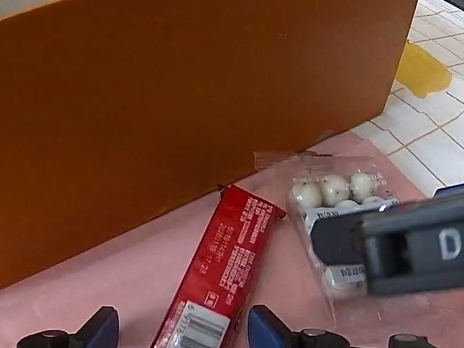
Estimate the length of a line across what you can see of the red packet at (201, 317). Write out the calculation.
Physical span ≈ 2.6 cm
Edges: (171, 303), (235, 333)
Span in the image = √((235 − 171)² + (333 − 303)²) = 71 px
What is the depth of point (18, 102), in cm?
12.2
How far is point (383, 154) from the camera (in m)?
0.23
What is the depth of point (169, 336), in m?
0.15
